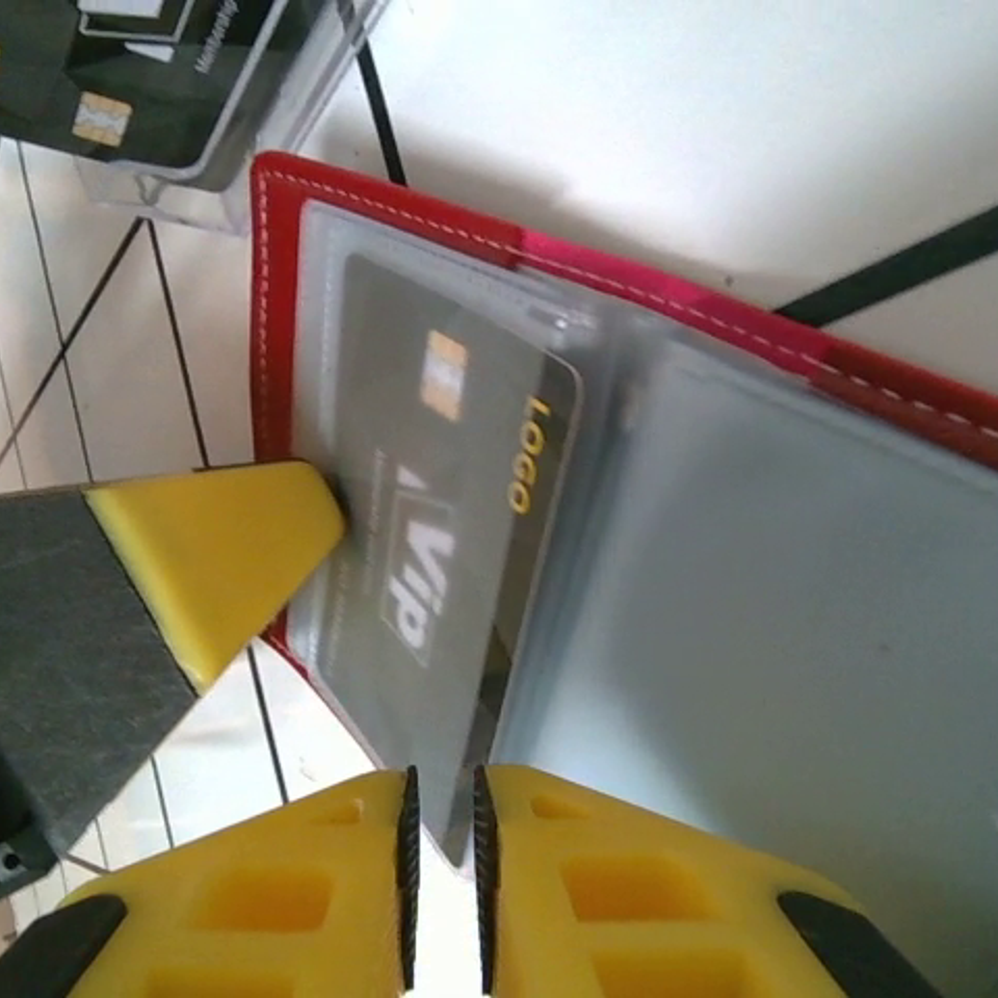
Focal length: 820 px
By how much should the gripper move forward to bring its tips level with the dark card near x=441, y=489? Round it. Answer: 4cm
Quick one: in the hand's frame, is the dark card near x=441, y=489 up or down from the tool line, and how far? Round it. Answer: 2cm up
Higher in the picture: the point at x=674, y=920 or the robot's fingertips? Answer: the robot's fingertips
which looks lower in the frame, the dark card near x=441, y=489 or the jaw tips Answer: the jaw tips
